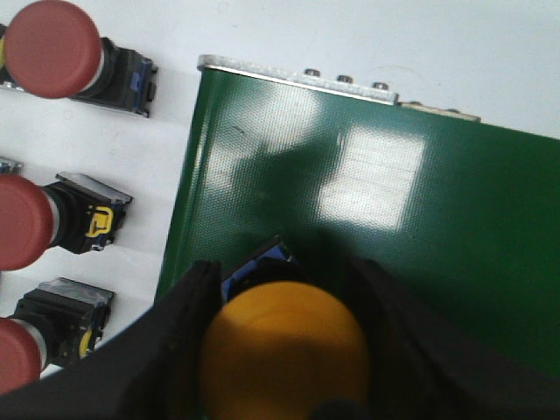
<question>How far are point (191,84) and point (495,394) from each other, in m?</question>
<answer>approximately 0.213 metres</answer>
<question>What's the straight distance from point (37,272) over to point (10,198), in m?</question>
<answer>approximately 0.095 metres</answer>
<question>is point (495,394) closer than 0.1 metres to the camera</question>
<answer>yes</answer>
